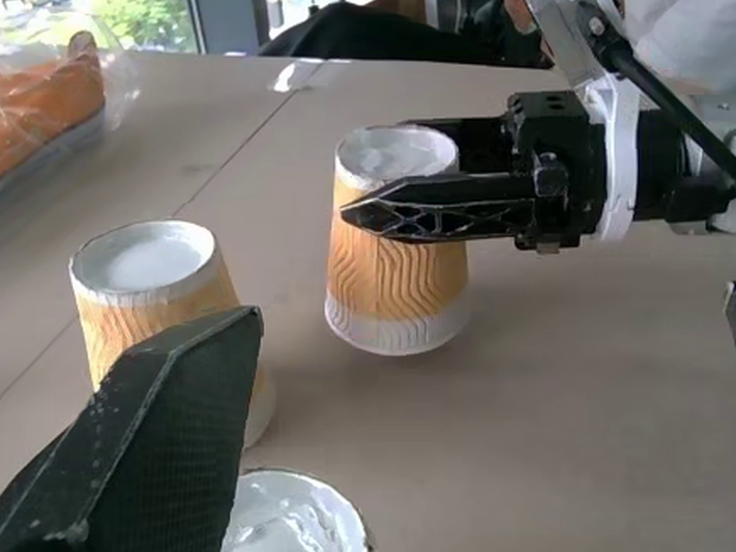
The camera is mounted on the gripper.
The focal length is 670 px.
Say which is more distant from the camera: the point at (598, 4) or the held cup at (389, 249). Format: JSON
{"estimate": "held cup at (389, 249)"}
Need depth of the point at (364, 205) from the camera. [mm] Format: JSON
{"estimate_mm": 265}
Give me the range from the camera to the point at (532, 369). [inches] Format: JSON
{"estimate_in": 12.0}
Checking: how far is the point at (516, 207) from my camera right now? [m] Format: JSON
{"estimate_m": 0.252}
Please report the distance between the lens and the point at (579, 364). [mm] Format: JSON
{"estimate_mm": 304}
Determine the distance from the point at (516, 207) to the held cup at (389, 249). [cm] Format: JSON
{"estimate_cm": 5.8}
